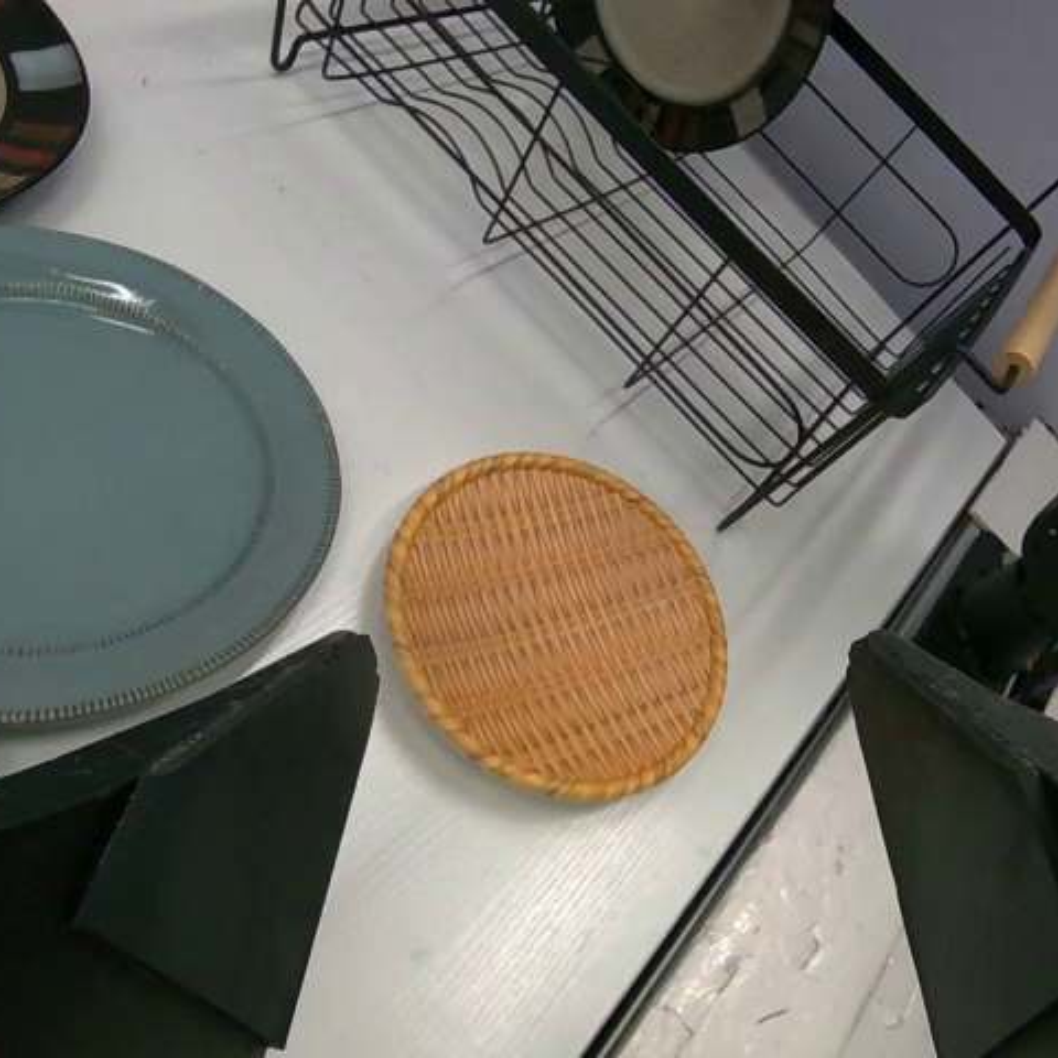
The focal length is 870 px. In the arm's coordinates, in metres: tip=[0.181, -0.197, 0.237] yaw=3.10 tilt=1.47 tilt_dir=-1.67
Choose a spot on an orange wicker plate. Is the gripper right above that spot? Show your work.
Orange wicker plate: pixel (558, 622)
Where the gripper would land: (323, 878)
Error right in the image: about 0.087 m
Error up in the image: about 0.126 m
Image right, in the arm's axes = (cos(yaw), sin(yaw)) = (cos(3.10), sin(3.10)) = (-0.999, 0.042)
Image up, in the arm's axes = (-sin(yaw), cos(yaw)) = (-0.042, -0.999)
Move = error right * image right + error up * image up = 0.087 * (-0.999, 0.042) + 0.126 * (-0.042, -0.999) = (-0.092, -0.122) m
Goal = tip + move = (0.181, -0.197) + (-0.092, -0.122) = (0.089, -0.319) m
Distance to move = sqrt((-0.092)^2 + (-0.122)^2) = 0.153 m
Lined up (within 0.02 m)? 0.153 >= 0.02, so no
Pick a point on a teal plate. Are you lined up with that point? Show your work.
Teal plate: pixel (113, 477)
Where the gripper would land: (323, 878)
Error right in the image: about -0.112 m
Error up in the image: about 0.142 m
Image right, in the arm's axes = (cos(yaw), sin(yaw)) = (cos(3.10), sin(3.10)) = (-0.999, 0.042)
Image up, in the arm's axes = (-sin(yaw), cos(yaw)) = (-0.042, -0.999)
Move = error right * image right + error up * image up = -0.112 * (-0.999, 0.042) + 0.142 * (-0.042, -0.999) = (0.106, -0.147) m
Goal = tip + move = (0.181, -0.197) + (0.106, -0.147) = (0.287, -0.344) m
Distance to move = sqrt(0.106^2 + (-0.147)^2) = 0.181 m
Lined up (within 0.02 m)? 0.181 >= 0.02, so no
